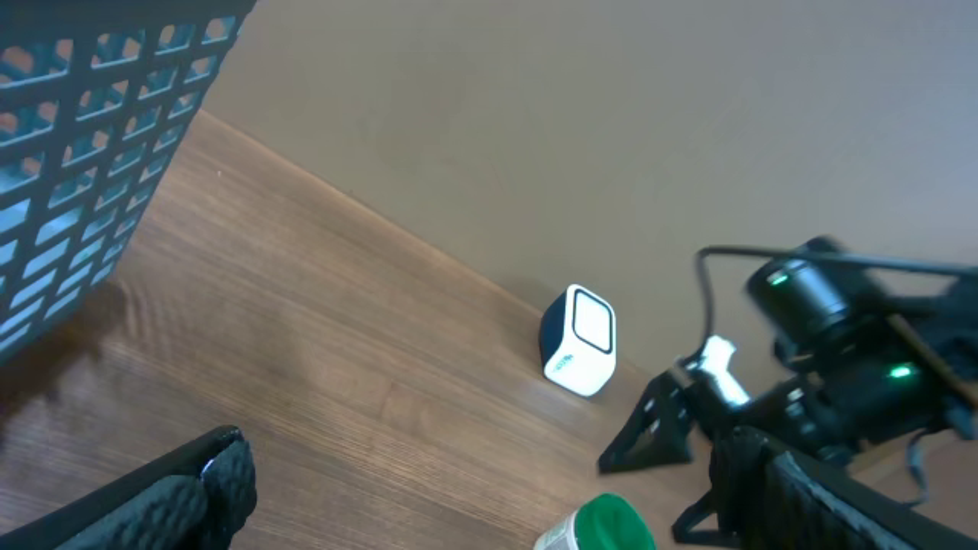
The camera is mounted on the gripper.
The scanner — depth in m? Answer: about 0.622 meters
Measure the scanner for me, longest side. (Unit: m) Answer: about 0.147 meters
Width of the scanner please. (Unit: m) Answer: about 0.101 meters
